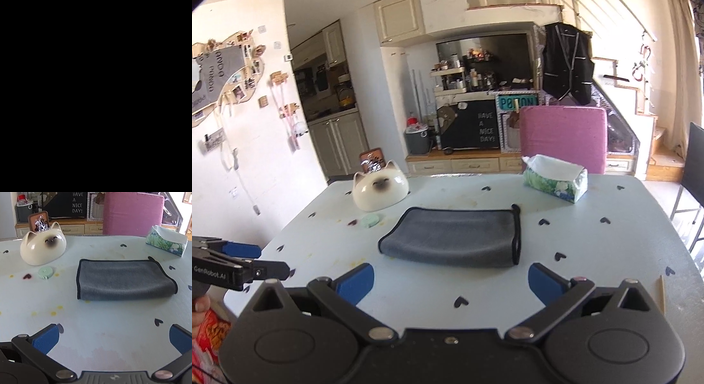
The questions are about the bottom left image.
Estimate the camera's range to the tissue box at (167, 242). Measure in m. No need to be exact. 0.63 m
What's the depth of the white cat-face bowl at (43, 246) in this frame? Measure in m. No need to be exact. 0.52 m
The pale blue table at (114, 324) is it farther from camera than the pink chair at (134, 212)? nope
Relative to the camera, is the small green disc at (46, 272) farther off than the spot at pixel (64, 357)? yep
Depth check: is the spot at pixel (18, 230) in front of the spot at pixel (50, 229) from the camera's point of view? nope
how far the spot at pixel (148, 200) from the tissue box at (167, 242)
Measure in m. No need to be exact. 1.40 m
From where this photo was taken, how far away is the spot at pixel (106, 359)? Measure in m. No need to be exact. 0.33 m
